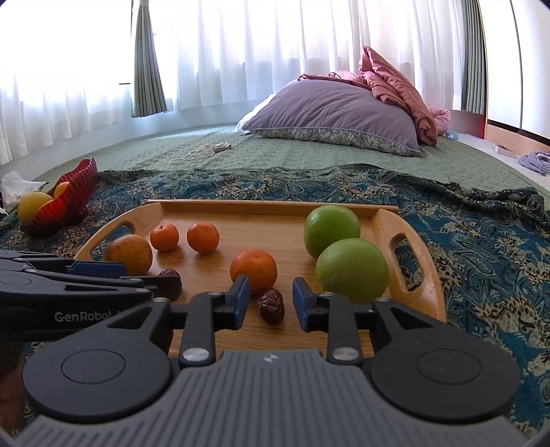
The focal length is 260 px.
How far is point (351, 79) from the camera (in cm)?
94.5
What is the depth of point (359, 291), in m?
0.17
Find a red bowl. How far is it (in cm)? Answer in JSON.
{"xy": [67, 210], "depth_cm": 33.7}
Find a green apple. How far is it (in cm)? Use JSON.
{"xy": [329, 224], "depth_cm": 22.3}
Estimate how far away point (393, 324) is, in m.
0.07
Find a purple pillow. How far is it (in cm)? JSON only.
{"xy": [319, 110], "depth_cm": 83.2}
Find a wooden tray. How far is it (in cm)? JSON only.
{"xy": [272, 227], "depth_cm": 31.7}
